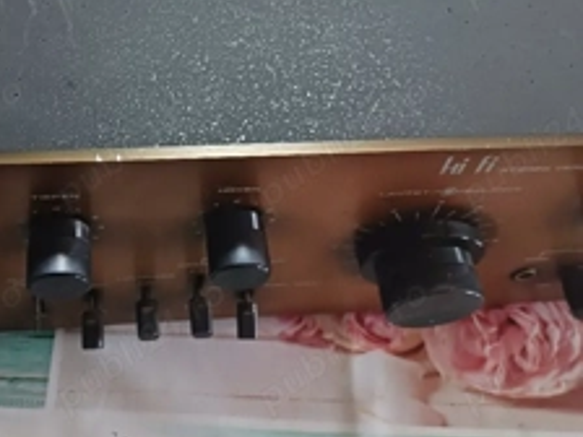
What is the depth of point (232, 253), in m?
0.31
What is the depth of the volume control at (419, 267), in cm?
35.7
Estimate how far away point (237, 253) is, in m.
0.31
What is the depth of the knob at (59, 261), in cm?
32.1
